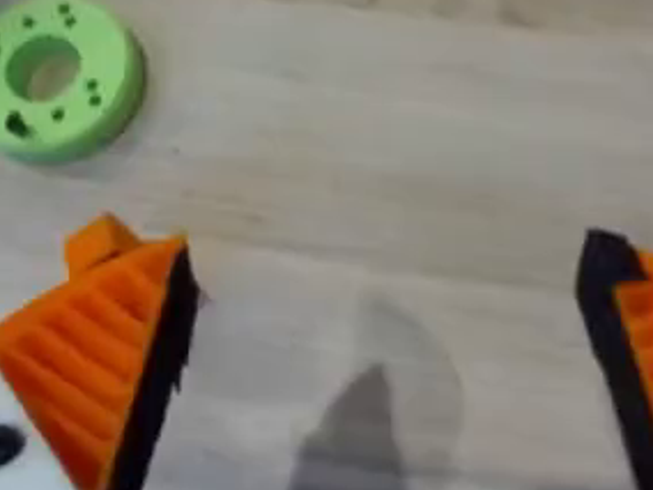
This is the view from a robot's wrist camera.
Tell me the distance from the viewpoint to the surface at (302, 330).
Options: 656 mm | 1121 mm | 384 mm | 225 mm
384 mm
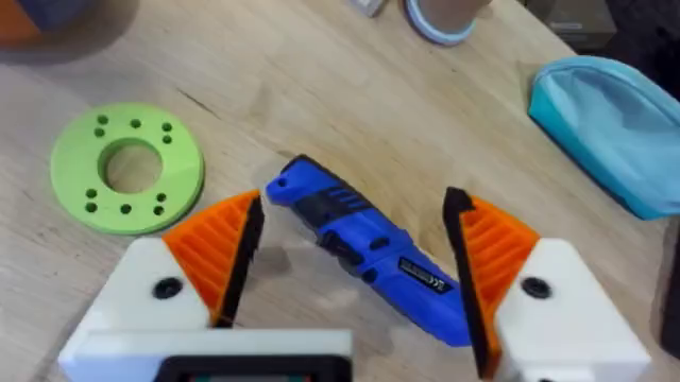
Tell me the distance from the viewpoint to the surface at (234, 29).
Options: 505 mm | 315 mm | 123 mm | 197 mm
315 mm
